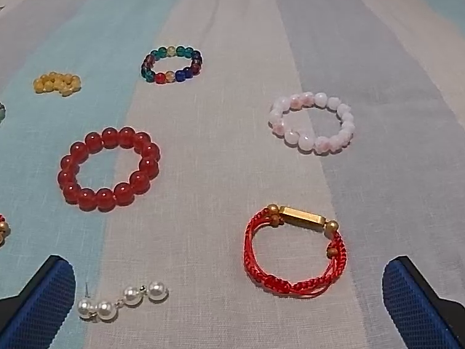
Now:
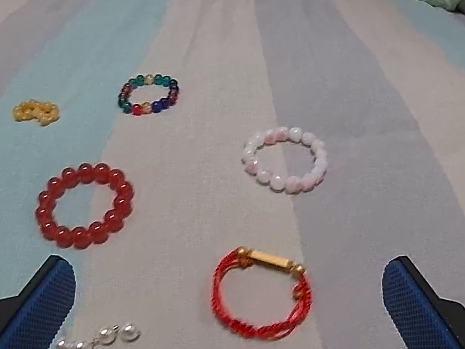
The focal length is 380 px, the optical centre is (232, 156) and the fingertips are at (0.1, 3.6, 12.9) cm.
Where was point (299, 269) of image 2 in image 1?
[332, 226]
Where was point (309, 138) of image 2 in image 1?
[334, 103]
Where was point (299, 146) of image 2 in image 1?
[325, 111]
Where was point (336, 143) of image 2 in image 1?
[362, 108]
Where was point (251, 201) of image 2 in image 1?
[279, 161]
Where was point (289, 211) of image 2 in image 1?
[318, 171]
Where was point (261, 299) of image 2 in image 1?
[295, 256]
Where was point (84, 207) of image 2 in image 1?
[108, 171]
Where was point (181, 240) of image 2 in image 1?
[209, 200]
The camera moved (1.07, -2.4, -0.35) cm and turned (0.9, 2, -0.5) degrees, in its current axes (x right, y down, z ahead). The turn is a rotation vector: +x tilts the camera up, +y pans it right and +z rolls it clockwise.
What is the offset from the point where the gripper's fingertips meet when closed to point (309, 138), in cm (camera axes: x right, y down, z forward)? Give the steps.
Same point in image 1: (334, 103)
Lens distortion: small
With the camera's turn undone = (334, 103) rotated by (-0.9, -2, 0.5) degrees = (320, 110)
Disparity in y = 110 - 138 = -28 px
Pixels from centre = 110 - 156 = -46 px
Depth = (focal length * move down - pixels from centre * move ahead) / disparity = (380 * (-2.4) - (-46) * (-0.35)) / (-28) = (-912 - 16.1) / (-28) = -928.1 / (-28) = 33.1 cm
Right of the camera = (x - centre x) * depth / focal length = (309 - 232) * 33.1 / 380 = 6.7 cm
Down from the camera = (y - centre y) * depth / focal length = (138 - 156) * 33.1 / 380 = -1.6 cm
From the fingertips = (right, down, depth) - fingertips = (6.7, -1.6, 33.1) - (0.1, 3.6, 12.9) = (6.6, -5.2, 20.2) cm
Would closing now pinch that exact spot? no
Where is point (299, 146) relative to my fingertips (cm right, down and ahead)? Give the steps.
Same point in image 1: (325, 111)
Lens distortion: small
With the camera's turn undone = (325, 111) rotated by (-0.9, -2, 0.5) degrees = (311, 118)
Disparity in y = 118 - 146 = -28 px
Pixels from centre = 118 - 156 = -38 px
Depth = (focal length * move down - pixels from centre * move ahead) / disparity = (380 * (-2.4) - (-38) * (-0.35)) / (-28) = (-912 - 13.3) / (-28) = -925.3 / (-28) = 33.0 cm
Right of the camera = (x - centre x) * depth / focal length = (299 - 232) * 33.0 / 380 = 5.8 cm
Down from the camera = (y - centre y) * depth / focal length = (146 - 156) * 33.0 / 380 = -0.9 cm
From the fingertips = (right, down, depth) - fingertips = (5.8, -0.9, 33.0) - (0.1, 3.6, 12.9) = (5.7, -4.5, 20.1) cm
Would closing now pinch that exact spot? no
